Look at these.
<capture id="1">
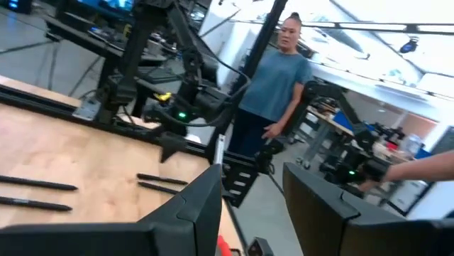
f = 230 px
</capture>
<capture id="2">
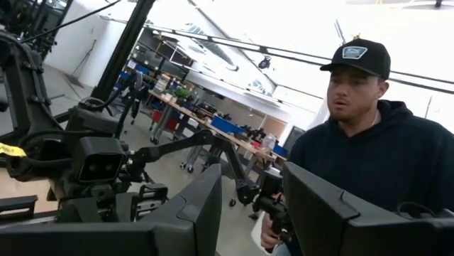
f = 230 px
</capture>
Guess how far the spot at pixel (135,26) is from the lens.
Somewhere near 690 mm.
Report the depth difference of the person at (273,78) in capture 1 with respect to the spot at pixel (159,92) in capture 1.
380 mm more distance.
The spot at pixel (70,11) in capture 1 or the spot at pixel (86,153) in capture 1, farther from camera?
I'd go with the spot at pixel (70,11) in capture 1.
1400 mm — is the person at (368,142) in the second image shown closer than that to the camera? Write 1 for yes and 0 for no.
1
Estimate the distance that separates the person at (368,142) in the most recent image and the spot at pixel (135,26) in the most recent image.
I'd say 751 mm.
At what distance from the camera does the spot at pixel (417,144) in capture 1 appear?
Around 3045 mm.
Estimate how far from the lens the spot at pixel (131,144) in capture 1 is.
The camera is 683 mm from the spot at pixel (131,144) in capture 1.
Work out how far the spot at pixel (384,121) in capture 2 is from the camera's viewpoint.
621 mm, roughly.
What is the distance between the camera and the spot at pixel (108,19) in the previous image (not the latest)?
1225 mm, roughly.
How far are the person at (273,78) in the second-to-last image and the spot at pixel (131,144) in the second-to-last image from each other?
1047 mm
